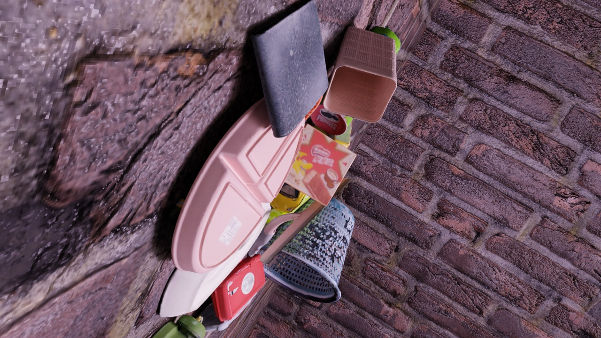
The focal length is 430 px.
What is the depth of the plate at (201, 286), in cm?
64.5
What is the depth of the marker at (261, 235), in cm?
83.3
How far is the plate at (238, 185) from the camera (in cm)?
48.2
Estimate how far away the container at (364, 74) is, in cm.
64.8
